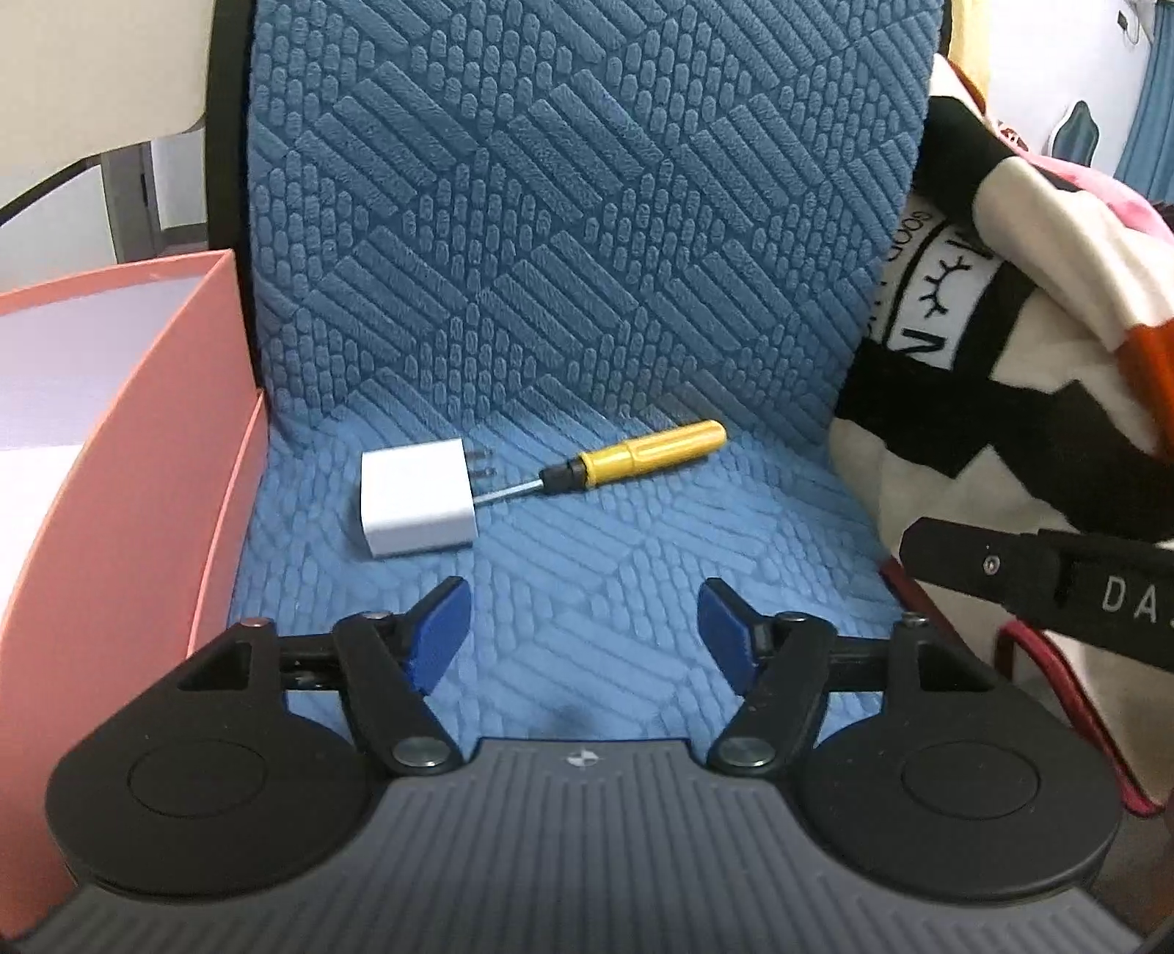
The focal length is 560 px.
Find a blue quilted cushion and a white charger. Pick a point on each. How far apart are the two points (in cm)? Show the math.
Blue quilted cushion: at (540, 230), depth ≈ 25.6 cm
White charger: at (413, 492), depth ≈ 24.2 cm
Difference across the image ≈ 14.0 cm
Depth difference = 25.6 - 24.2 = 1.4 cm
Straight-line distance = sqrt(difference across the image^2 + depth difference^2) = sqrt(14.0^2 + 1.4^2) = 14.1 cm
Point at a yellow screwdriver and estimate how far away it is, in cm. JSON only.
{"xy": [642, 455], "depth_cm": 30.4}
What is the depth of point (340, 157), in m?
0.21
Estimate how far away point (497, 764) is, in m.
0.06
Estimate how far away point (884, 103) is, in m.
0.22
